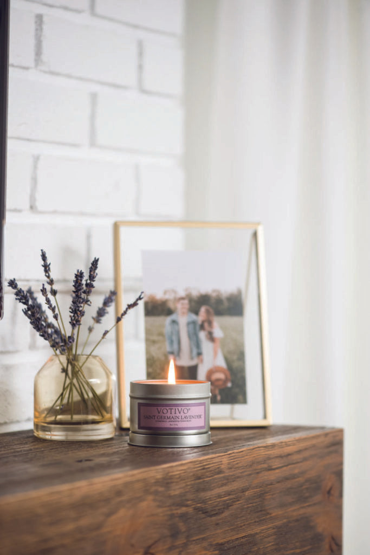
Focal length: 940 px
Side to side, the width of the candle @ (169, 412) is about 7.2 centimeters.
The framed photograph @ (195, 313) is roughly 15.3 centimeters across.
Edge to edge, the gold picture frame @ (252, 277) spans 16.1 centimeters.
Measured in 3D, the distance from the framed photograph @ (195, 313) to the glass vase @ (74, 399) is 15.1 centimeters.
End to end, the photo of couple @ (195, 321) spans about 15.3 centimeters.
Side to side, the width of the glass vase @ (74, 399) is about 7.0 centimeters.
